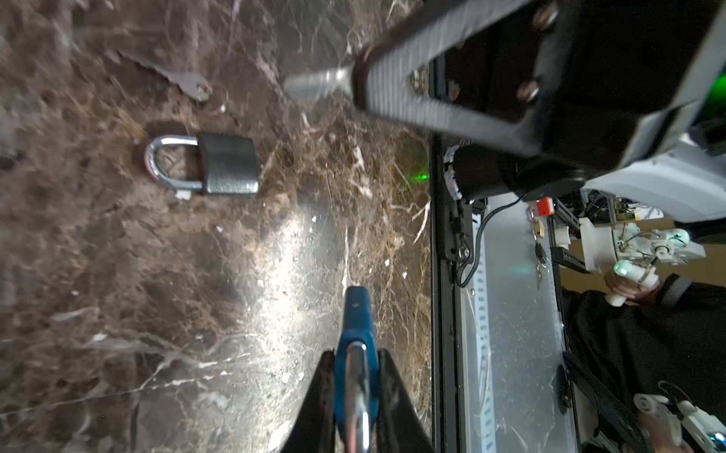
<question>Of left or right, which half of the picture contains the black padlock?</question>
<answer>left</answer>
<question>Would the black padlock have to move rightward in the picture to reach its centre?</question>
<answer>yes</answer>
